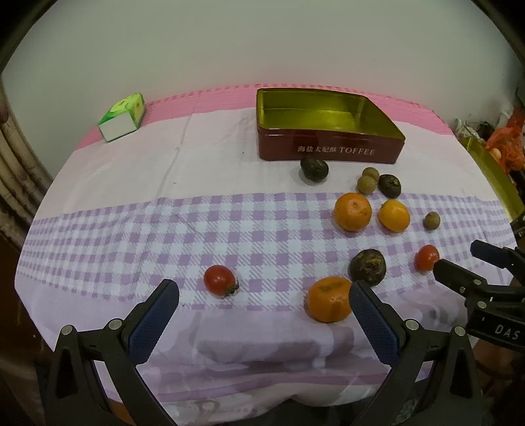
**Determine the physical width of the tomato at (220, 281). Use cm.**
Looks like 2.8 centimeters.

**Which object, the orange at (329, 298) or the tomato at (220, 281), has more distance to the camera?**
The tomato sits farther back.

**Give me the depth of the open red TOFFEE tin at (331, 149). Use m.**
Approximately 0.260 meters.

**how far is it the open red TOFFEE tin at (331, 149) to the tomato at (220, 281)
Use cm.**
The distance is about 22.4 centimeters.

